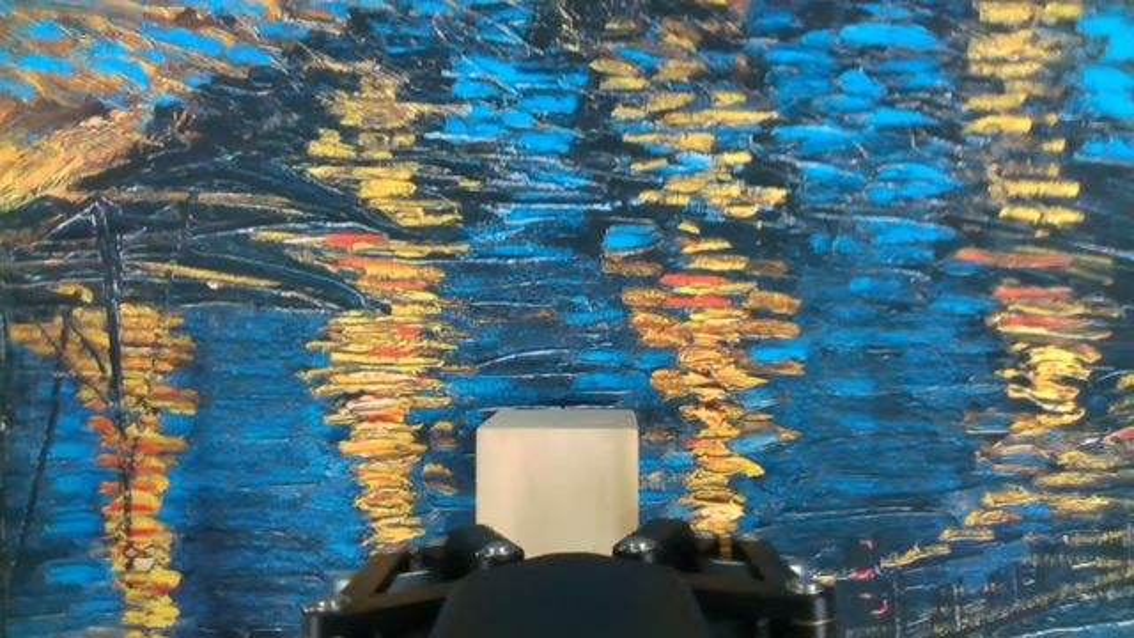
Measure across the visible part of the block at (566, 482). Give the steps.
Actual span ≈ 5.7 cm
Edge pixels: (477, 482), (636, 482)
Apparent span = 636 - 477 = 159 px
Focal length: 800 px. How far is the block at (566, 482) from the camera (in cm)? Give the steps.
Depth = focal length × actual span / apparent span = 800 × 5.7 / 159 = 28.7 cm
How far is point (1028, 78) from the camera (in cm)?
33.3
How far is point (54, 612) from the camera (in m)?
0.35
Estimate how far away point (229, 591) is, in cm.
35.2
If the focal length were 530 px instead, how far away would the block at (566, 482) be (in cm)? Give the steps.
Depth = focal length × actual span / apparent span = 530 × 5.7 / 159 = 19.0 cm
